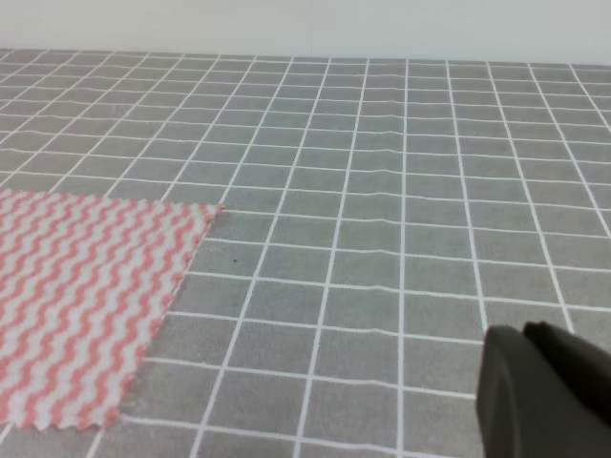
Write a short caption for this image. A patterned cloth rests on a gray gridded surface near a dark gripper.
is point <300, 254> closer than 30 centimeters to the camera no
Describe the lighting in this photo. Soft and fairly even
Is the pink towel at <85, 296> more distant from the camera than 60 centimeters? no
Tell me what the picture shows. A red-and-white patterned cloth lies at the left of a gray surface marked with a grid of white lines, with a dark gripper part at the lower right.
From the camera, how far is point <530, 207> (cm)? approximately 46.2 centimeters
